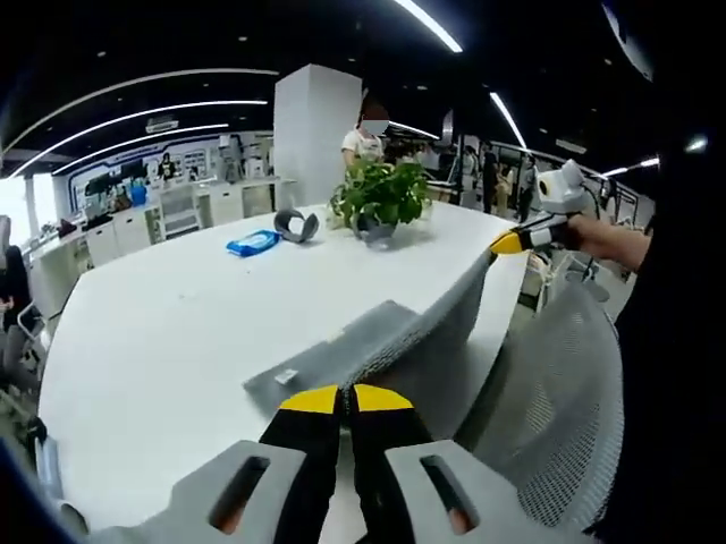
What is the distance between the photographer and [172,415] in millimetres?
221

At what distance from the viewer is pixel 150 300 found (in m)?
0.450

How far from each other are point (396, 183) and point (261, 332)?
2.130 ft

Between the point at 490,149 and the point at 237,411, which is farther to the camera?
the point at 490,149

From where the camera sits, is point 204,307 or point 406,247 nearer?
point 204,307

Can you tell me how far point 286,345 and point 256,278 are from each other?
26.7cm

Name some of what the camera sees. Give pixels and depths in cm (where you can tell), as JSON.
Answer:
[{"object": "plant", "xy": [379, 196], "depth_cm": 81.6}, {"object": "white table", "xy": [149, 340]}, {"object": "small label", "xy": [285, 375], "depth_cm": 32.5}]

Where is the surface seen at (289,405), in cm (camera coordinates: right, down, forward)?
(-2.6, 5.2, 8.4)

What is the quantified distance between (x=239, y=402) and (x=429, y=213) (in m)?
0.911

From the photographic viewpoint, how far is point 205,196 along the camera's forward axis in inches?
89.68

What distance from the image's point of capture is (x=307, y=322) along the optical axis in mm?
445

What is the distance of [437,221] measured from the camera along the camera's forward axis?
1208 millimetres

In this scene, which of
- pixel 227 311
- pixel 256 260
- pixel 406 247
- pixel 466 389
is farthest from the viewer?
pixel 406 247

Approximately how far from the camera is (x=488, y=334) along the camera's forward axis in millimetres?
422

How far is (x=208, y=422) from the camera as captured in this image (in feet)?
0.759

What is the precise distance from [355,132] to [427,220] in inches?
47.48

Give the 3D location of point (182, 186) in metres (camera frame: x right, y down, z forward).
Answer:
(-1.920, -0.993, 2.023)

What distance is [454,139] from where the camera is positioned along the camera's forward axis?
5.845 feet
